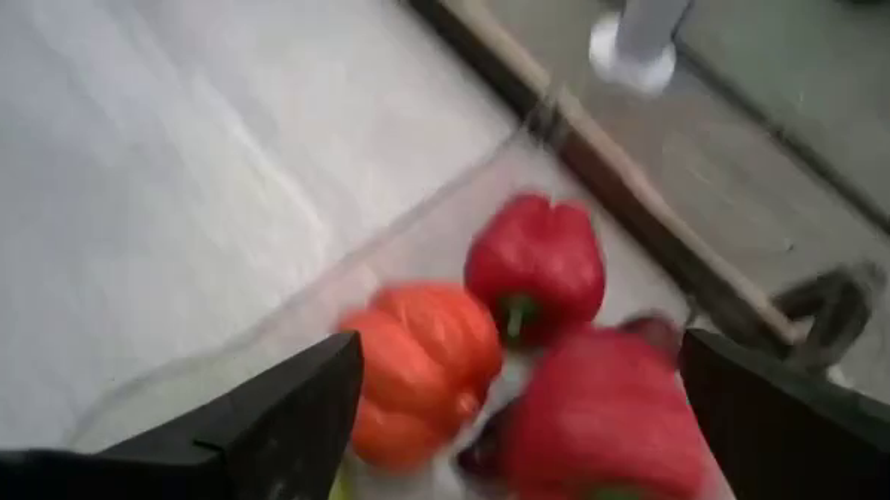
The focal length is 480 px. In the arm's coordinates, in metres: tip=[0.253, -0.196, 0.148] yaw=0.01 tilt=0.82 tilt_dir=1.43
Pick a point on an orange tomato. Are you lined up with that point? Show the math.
Orange tomato: at (420, 365)
Going straight down, the gripper lands at: (462, 419)
Error right in the image ≈ -0.019 m
Error up in the image ≈ 0.017 m
Image right, in the arm's axes = (cos(yaw), sin(yaw)) = (cos(0.01), sin(0.01)) = (1.000, 0.010)
Image up, in the arm's axes = (-sin(yaw), cos(yaw)) = (-0.010, 1.000)
Move = error right × image right + error up × image up = -0.019 × (1.000, 0.010) + 0.017 × (-0.010, 1.000) = (-0.019, 0.017) m
New position = tip + move = (0.253, -0.196) + (-0.019, 0.017) = (0.234, -0.179) m
Distance to move = √((-0.019)² + 0.017²) = 0.025 m
Lined up (within 0.02 m)? 0.025 ≥ 0.02, so no
